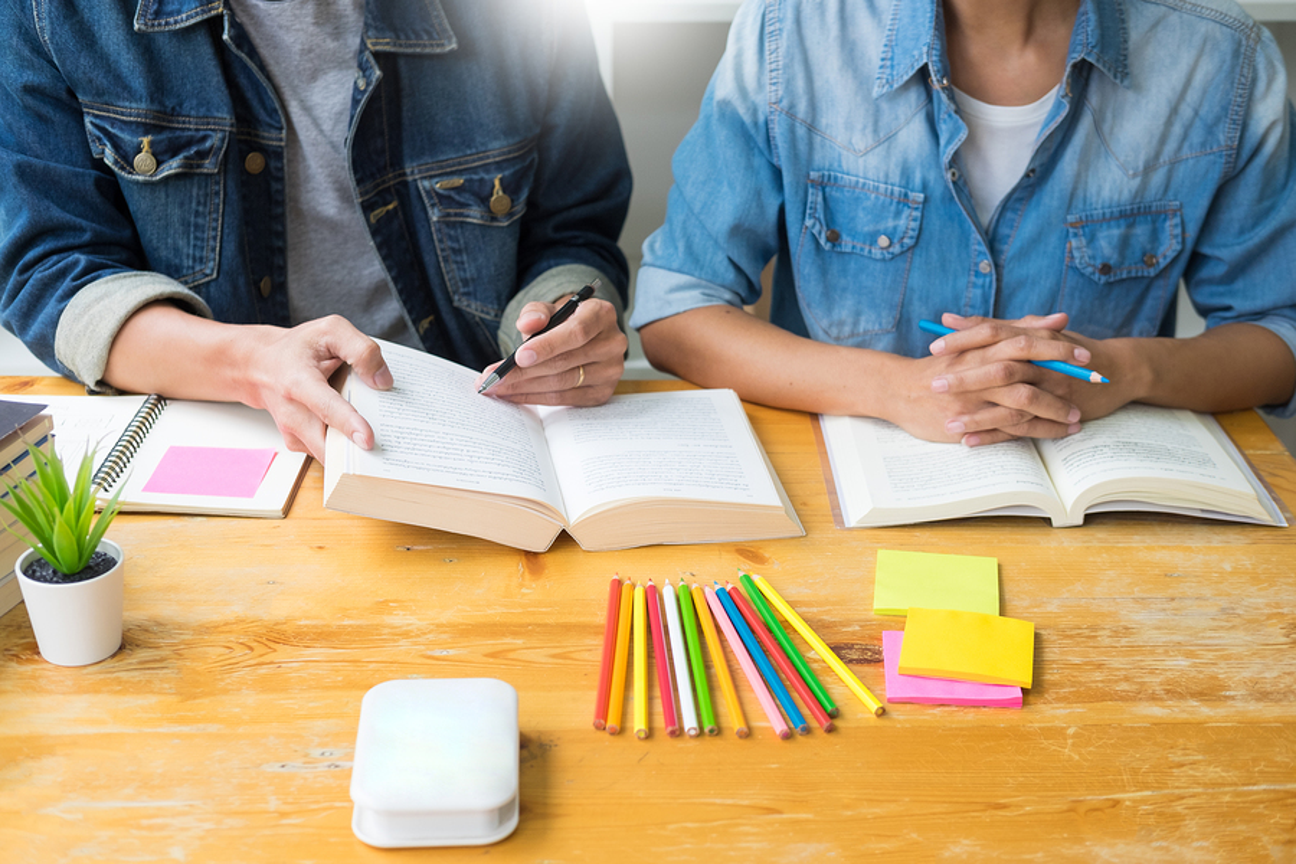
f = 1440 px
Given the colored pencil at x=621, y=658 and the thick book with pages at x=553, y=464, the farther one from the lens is the thick book with pages.
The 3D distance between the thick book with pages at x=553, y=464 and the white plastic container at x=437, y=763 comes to 29 centimeters.
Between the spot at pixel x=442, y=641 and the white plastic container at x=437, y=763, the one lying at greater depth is the spot at pixel x=442, y=641.
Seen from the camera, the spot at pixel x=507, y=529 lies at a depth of 94 centimeters.
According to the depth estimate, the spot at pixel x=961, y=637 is 88 centimeters from the camera.
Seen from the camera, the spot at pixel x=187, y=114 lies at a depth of 114 centimeters.
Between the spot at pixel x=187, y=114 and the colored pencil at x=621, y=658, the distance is 59 centimeters.
